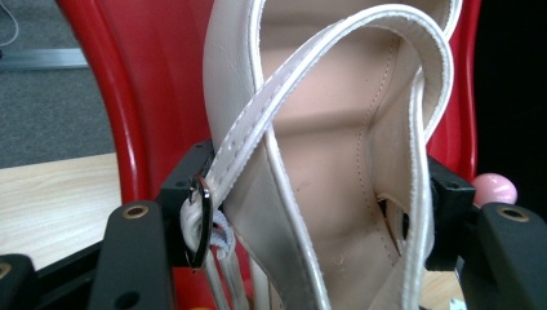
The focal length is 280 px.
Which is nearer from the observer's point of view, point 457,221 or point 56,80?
point 457,221

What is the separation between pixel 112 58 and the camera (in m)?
0.121

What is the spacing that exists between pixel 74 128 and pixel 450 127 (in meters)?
1.236

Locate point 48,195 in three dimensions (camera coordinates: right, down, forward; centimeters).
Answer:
(-33.8, 6.2, 41.8)

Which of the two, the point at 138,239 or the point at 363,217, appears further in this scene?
the point at 363,217

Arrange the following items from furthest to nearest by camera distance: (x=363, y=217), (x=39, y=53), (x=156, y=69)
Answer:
(x=39, y=53) → (x=156, y=69) → (x=363, y=217)

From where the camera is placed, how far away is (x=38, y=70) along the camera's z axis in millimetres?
1086

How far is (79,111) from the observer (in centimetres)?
108.8

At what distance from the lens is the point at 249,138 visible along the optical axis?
6.2 centimetres

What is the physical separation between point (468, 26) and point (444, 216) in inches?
8.48

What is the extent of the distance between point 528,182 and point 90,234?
4.521 ft

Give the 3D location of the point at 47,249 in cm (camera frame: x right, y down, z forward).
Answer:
(-32.3, 13.7, 39.7)

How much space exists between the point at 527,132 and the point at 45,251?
52.89 inches

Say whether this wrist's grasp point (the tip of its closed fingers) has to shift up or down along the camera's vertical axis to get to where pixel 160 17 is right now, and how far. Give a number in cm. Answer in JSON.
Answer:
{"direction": "up", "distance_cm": 7.1}

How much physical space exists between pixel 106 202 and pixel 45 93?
3.058ft

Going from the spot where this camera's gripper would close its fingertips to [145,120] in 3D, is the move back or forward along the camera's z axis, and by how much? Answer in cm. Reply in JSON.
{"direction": "forward", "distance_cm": 2.3}

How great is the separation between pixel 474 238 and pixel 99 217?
1.598ft

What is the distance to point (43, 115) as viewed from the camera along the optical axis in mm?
1044

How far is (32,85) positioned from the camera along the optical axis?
41.85 inches

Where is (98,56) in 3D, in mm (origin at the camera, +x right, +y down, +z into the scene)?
(-74, -42, 118)

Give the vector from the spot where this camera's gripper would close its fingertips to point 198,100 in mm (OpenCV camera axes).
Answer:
(-50, -35, 34)

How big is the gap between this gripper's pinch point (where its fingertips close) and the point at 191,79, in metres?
0.076

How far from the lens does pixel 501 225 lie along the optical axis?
0.061 m

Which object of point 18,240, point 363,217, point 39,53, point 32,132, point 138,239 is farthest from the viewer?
point 39,53

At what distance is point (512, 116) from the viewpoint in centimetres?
96.5

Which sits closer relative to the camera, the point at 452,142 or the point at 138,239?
the point at 138,239

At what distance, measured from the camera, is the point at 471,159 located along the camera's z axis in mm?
240
